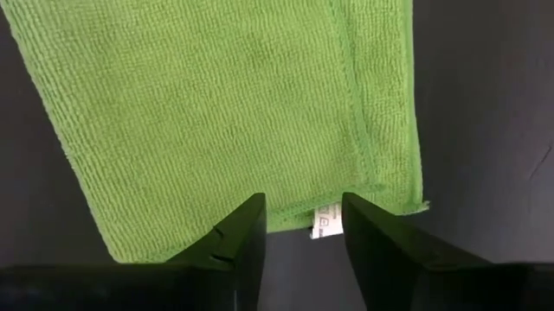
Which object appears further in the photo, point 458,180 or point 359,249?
point 458,180

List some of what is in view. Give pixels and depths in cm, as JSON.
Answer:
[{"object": "small white tag", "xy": [325, 225], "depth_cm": 14.6}]

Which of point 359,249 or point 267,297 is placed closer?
point 359,249

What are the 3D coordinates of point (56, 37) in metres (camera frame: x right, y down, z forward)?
(-0.085, -0.046, 0.108)

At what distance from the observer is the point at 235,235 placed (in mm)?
71

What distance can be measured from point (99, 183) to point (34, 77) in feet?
0.160

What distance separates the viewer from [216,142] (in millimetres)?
134

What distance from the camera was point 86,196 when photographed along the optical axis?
0.413 feet

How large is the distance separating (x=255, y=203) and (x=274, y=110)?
0.055 meters

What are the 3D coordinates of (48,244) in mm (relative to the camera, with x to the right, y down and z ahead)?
(-110, 43, 135)

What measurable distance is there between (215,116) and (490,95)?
5.54 inches

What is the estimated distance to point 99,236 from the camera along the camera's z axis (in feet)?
0.450

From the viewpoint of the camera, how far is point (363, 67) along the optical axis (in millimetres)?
135

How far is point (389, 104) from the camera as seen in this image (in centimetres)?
14.0

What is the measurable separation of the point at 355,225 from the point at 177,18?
110mm

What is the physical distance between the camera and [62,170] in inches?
5.05

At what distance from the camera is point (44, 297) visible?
3.6cm
